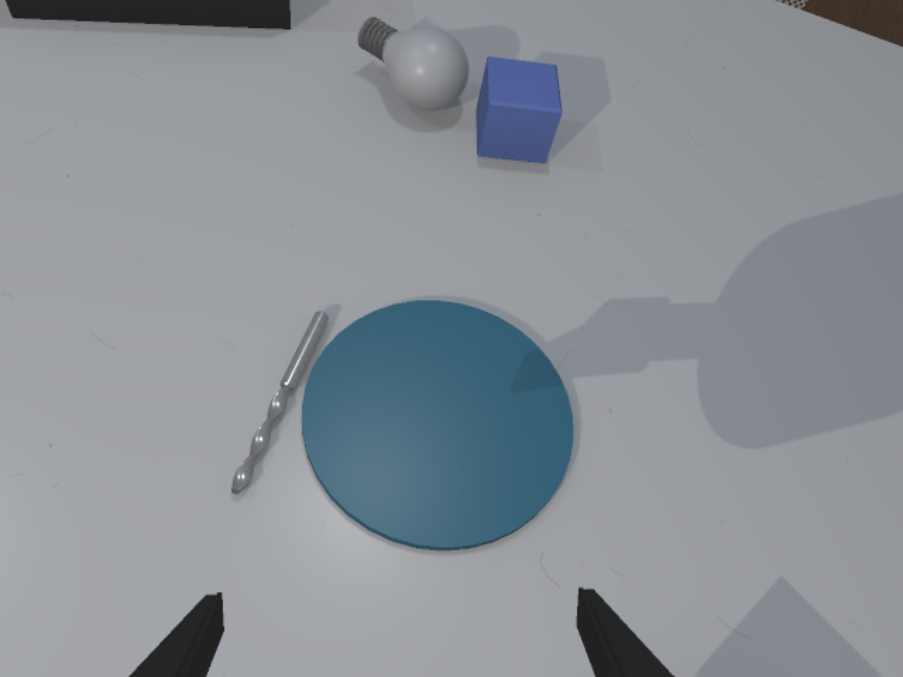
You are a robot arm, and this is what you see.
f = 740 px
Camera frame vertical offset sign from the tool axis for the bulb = up
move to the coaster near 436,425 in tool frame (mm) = 12 right; 0 up; 118 forward
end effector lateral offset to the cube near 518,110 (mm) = 54 right
